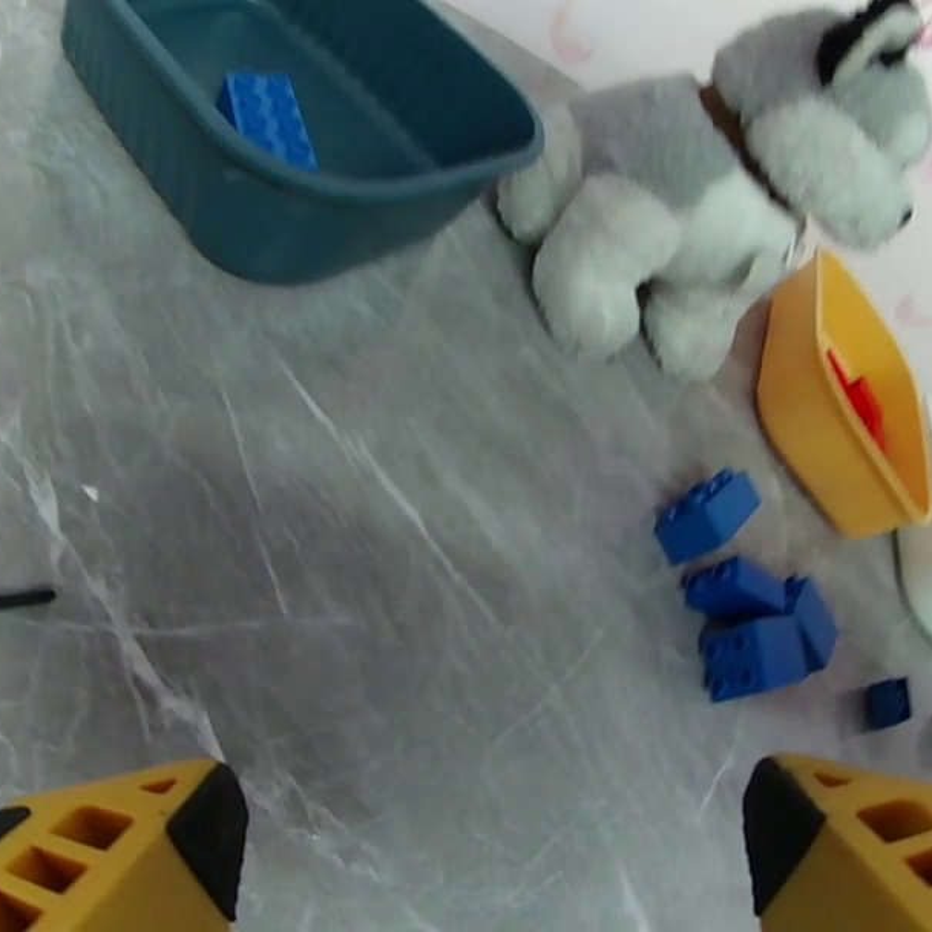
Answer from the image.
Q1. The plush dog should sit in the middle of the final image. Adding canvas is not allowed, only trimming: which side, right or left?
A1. left

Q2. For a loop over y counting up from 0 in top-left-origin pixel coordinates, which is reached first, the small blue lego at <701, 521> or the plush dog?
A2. the plush dog

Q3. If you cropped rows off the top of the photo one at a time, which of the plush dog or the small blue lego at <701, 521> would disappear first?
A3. the plush dog

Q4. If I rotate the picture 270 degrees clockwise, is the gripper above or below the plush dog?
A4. below

